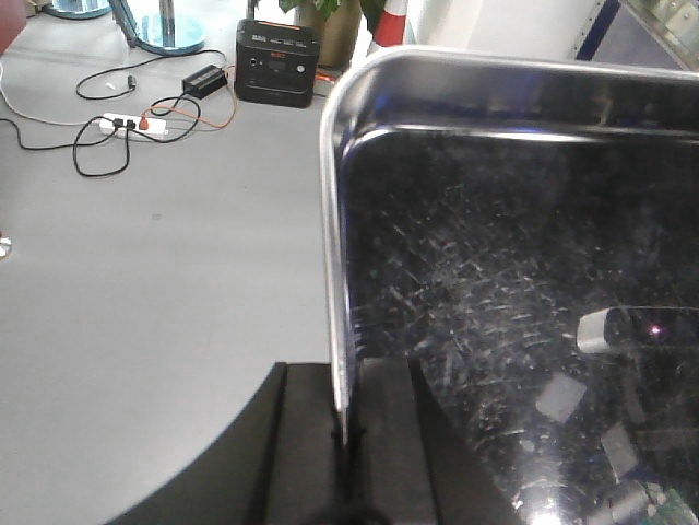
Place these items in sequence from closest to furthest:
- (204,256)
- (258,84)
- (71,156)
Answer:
(204,256), (71,156), (258,84)

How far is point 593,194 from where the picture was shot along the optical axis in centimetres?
25.3

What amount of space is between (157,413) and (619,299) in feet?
3.950

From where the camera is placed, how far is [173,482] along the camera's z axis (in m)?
0.078

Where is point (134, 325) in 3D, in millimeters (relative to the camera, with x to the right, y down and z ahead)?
(-517, 223, 1390)

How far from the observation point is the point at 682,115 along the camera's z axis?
25.5 cm

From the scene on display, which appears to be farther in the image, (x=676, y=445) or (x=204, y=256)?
(x=204, y=256)

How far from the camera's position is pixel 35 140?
178.6 cm

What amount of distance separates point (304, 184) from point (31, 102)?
1.001 m

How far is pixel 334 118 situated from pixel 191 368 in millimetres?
1246

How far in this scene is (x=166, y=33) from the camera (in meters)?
2.287

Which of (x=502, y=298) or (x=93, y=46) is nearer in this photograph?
(x=502, y=298)

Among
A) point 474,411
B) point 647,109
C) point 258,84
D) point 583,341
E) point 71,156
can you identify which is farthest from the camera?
point 258,84

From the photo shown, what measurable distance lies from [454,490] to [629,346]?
19.0 centimetres

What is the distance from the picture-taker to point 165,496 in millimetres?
74

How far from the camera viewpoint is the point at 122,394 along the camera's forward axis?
4.149 ft

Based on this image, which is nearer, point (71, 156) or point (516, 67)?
point (516, 67)

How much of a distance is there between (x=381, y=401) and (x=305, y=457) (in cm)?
1.8

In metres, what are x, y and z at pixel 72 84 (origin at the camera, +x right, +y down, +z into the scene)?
(-0.980, -0.568, 2.022)

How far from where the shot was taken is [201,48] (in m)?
2.360

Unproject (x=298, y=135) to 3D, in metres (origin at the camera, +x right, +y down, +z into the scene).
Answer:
(-0.146, -0.392, 2.059)

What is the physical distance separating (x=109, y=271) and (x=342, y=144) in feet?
4.637

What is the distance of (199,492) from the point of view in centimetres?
7.6
